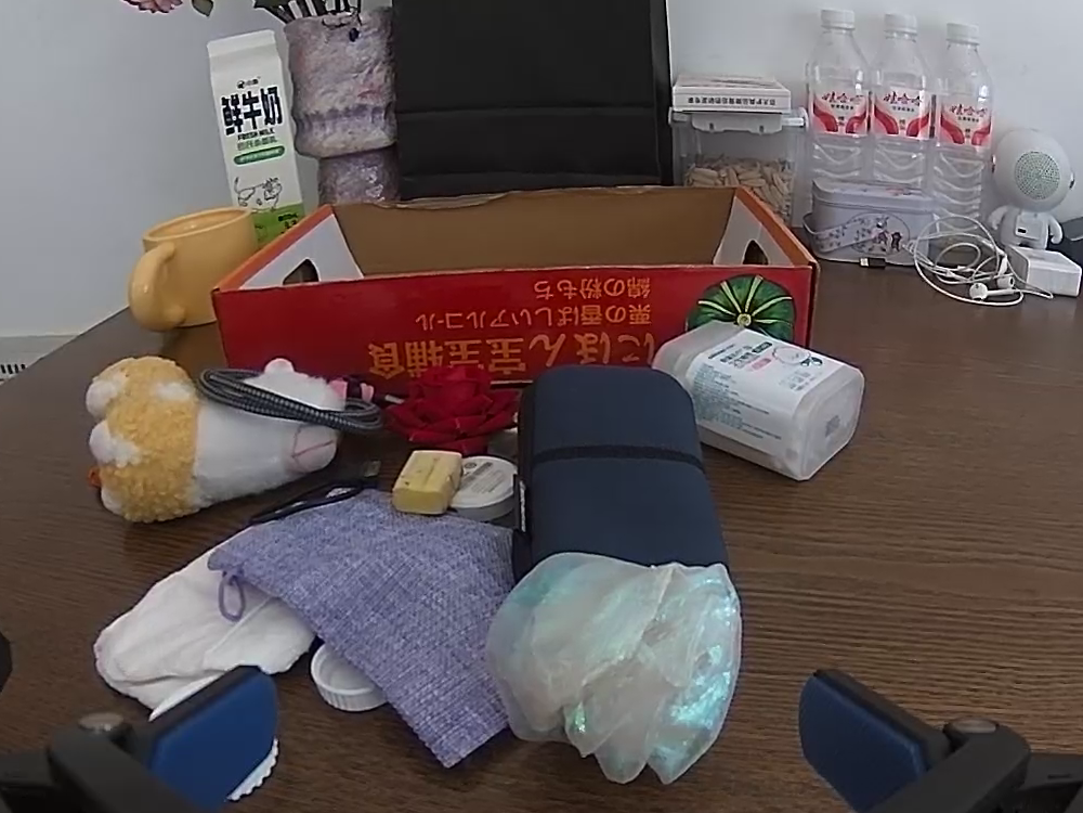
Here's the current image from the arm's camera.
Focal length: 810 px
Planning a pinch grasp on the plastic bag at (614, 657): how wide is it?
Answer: About 65 millimeters, judging by the image.
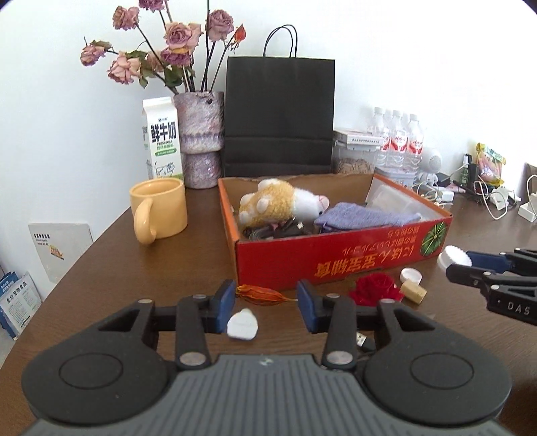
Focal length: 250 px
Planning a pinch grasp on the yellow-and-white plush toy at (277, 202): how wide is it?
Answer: About 57 millimeters, judging by the image.
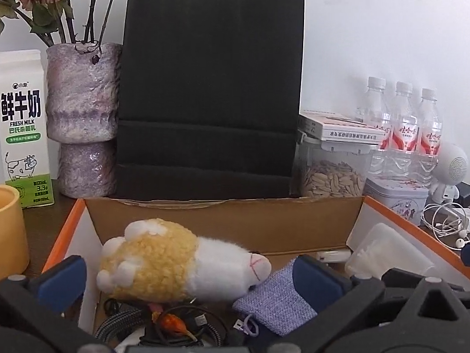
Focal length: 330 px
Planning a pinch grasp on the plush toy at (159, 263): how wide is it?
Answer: About 49 millimeters, judging by the image.
